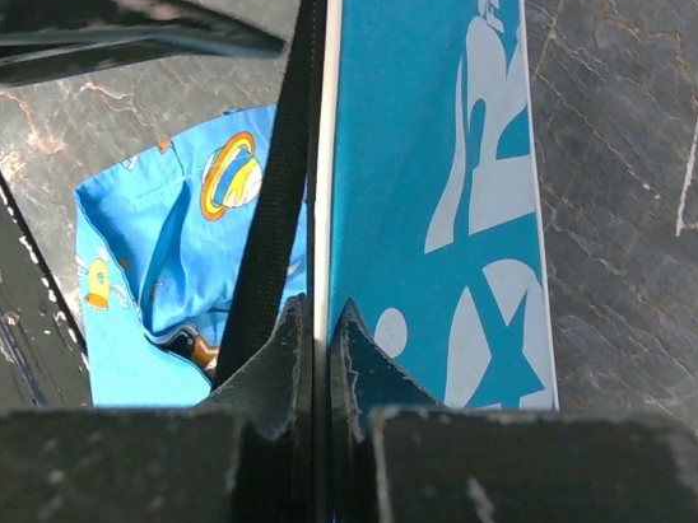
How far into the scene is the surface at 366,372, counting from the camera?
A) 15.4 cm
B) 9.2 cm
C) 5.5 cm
B
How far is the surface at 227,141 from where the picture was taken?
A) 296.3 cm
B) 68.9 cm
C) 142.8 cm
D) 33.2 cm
D
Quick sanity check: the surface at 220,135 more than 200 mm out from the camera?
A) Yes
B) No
A
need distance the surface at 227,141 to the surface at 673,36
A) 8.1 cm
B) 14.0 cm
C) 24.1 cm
C
